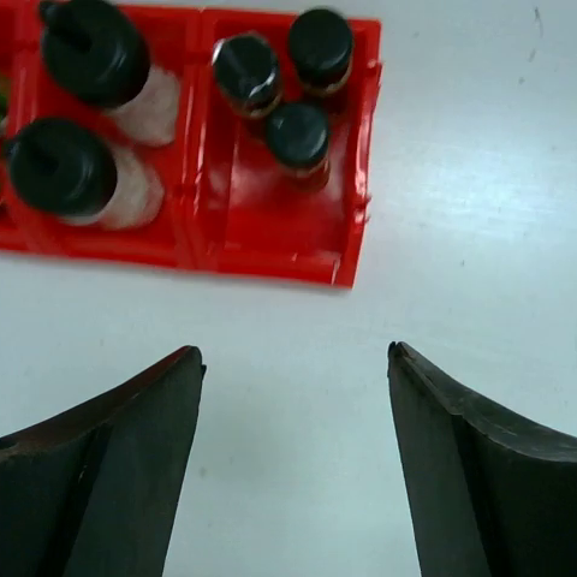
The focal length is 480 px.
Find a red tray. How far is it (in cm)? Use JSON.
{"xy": [232, 216], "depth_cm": 39.1}
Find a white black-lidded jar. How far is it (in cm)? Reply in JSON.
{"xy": [75, 177], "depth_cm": 29.1}
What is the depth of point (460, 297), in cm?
38.6
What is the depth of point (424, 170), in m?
0.387
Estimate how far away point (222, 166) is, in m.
0.364
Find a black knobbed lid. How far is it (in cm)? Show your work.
Pixel: (96, 57)
Opposite edges: (42, 54), (148, 54)
Apparent size = 148 - 42 = 106 px
True size ≈ 6.2 cm
Distance = focal length * true size / apparent size = 480 * 6.2 / 106 = 28.1 cm
